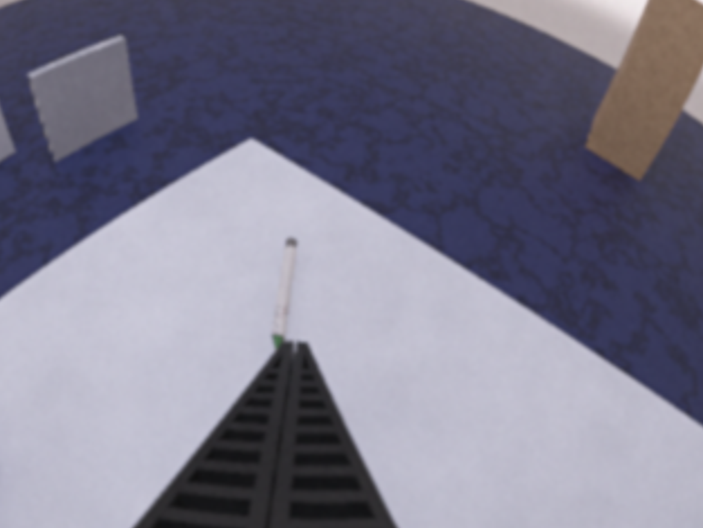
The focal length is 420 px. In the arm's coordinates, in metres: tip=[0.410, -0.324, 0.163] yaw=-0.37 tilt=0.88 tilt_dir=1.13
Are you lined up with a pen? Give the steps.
Pen: at (284, 293)
Going straight down, the gripper lands at: (289, 414)
Offset right in the picture ~ -0.008 m
Offset up in the picture ~ 0.081 m
Picture right, in the arm's axes = (cos(yaw), sin(yaw)) = (cos(-0.37), sin(-0.37)) = (0.932, -0.362)
Picture up, in the arm's axes = (-sin(yaw), cos(yaw)) = (0.362, 0.932)
Move = offset right * picture right + offset up * picture up = -0.008 * (0.932, -0.362) + 0.081 * (0.362, 0.932) = (0.022, 0.078) m
Goal = tip + move = (0.410, -0.324) + (0.022, 0.078) = (0.432, -0.246) m
Distance to move = sqrt(0.022**2 + 0.078**2) = 0.081 m
Lined up (within 0.02 m)? 0.081 >= 0.02, so no
